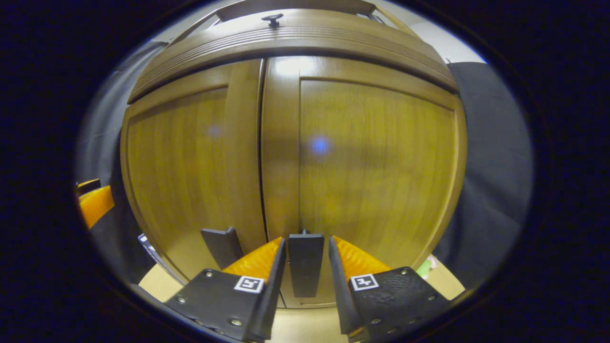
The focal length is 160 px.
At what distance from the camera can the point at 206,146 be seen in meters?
0.11

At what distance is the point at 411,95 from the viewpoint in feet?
0.34

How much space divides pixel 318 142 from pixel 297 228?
0.291ft

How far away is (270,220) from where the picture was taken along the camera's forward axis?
13.0 cm

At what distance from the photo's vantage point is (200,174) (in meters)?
0.12

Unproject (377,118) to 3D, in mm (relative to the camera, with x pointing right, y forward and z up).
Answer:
(61, 110, 54)

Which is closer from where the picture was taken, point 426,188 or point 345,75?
point 345,75

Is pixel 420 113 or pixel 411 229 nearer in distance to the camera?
pixel 420 113

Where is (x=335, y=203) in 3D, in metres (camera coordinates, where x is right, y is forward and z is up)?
(0.027, 0.129, -0.028)

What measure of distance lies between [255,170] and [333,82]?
106mm

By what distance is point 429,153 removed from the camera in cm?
11.9

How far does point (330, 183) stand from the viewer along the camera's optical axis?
12.4cm

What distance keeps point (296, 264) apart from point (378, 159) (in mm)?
127

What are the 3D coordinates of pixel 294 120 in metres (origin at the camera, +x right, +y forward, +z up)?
(-0.009, 0.109, 0.048)

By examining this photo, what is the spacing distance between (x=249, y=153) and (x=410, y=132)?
5.76 inches

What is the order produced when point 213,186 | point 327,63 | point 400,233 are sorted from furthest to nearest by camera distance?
point 400,233
point 213,186
point 327,63

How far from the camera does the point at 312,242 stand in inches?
4.24

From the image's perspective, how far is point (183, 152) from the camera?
11.2cm

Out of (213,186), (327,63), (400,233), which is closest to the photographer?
(327,63)

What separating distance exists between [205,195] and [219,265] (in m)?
0.09

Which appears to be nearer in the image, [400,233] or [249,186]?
[249,186]

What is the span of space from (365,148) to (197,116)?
156mm

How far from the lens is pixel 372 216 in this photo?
135 mm
